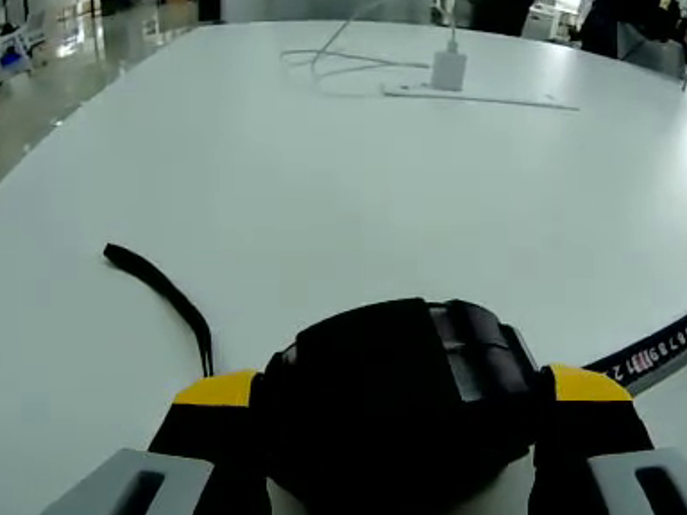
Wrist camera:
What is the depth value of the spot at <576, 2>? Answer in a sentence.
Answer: That's 379.1 centimeters.
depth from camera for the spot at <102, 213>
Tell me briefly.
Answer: About 25.9 centimeters from the camera.
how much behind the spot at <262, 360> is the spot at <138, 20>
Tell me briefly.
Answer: Approximately 338.7 centimeters.
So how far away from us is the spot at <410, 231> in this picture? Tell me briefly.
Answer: About 25.0 centimeters.
